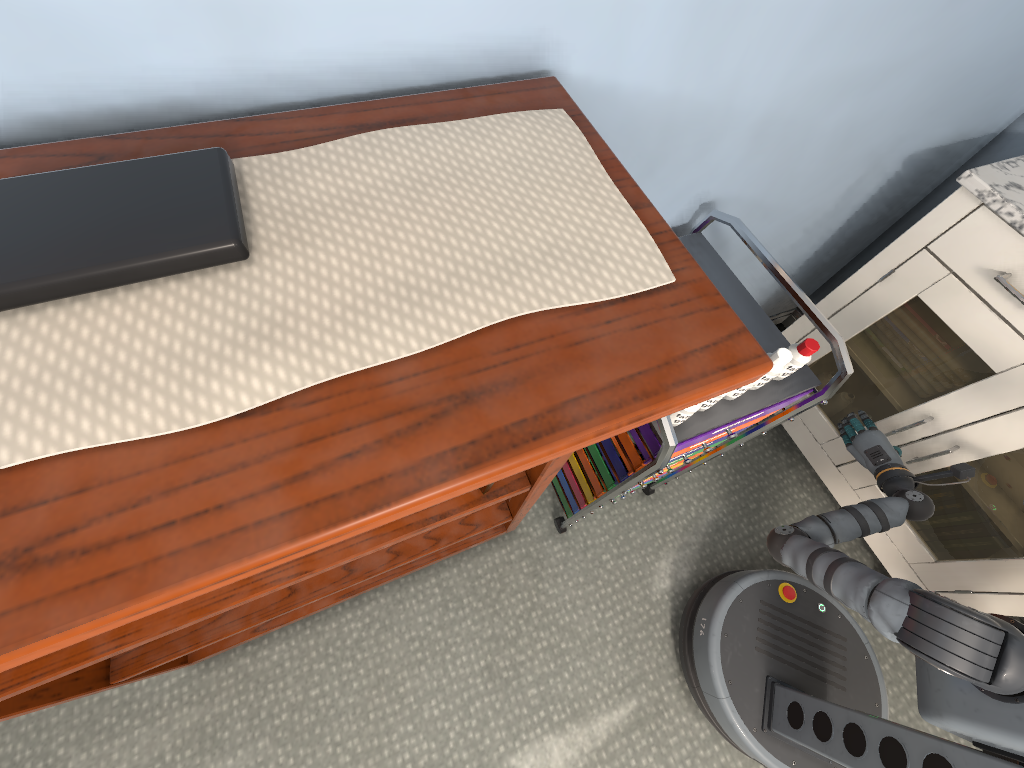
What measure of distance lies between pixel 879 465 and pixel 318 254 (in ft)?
3.79

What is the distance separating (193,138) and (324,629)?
1.21 m

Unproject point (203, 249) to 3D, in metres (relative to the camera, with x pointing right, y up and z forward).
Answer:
(-0.213, 0.093, 0.275)

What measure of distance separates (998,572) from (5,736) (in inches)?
95.46

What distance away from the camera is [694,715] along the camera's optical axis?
1095 millimetres

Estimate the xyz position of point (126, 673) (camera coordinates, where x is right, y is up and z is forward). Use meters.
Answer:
(-0.765, -0.575, 0.788)

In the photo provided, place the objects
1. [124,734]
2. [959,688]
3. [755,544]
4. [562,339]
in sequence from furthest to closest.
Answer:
[755,544]
[124,734]
[959,688]
[562,339]

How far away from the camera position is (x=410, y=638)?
112.0 centimetres

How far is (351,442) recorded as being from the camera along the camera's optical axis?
0.800 ft

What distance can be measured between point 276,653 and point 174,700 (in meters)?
0.25

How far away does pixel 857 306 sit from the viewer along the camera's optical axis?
1056 mm

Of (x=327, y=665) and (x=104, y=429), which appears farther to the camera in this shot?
(x=327, y=665)

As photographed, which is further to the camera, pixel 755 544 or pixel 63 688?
pixel 755 544

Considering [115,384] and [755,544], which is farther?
[755,544]

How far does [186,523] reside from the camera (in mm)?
217

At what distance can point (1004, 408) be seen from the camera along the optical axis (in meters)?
0.85

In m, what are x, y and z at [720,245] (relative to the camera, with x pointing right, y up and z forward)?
(0.511, 0.340, 0.974)

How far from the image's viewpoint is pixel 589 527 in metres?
1.29

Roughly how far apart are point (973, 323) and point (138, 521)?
137.2 centimetres

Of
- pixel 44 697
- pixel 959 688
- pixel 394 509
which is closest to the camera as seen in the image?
pixel 394 509

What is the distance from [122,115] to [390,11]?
0.26 m

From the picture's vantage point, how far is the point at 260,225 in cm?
31.2

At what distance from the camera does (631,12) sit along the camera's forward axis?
443mm
